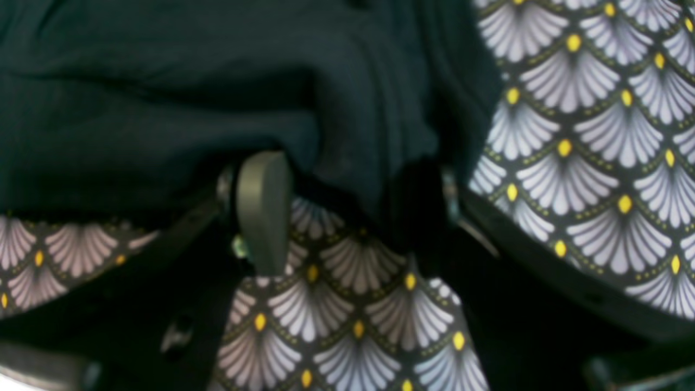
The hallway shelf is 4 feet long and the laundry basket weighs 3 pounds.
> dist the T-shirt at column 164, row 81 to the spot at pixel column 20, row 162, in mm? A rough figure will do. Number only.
61
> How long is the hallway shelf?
4 feet
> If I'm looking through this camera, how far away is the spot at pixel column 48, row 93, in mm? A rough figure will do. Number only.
109
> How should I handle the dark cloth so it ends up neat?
Smooth it flat, then fold it.
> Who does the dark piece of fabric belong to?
I can't tell from the photo who owns it.
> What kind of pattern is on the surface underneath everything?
White fan shapes with yellow dots on black.
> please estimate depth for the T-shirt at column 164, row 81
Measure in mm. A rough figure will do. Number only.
104
